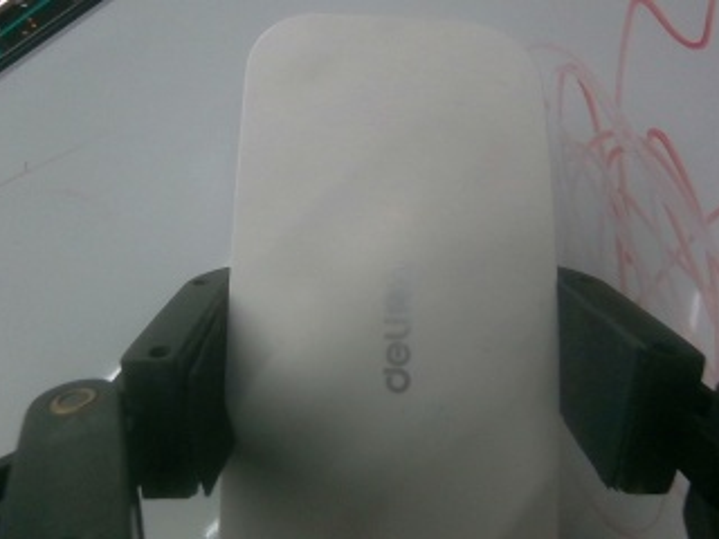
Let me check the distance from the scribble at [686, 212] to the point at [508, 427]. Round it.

Roughly 3 inches.

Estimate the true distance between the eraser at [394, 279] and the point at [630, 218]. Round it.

Roughly 3 inches.

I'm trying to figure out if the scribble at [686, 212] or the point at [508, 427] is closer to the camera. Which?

The point at [508, 427].

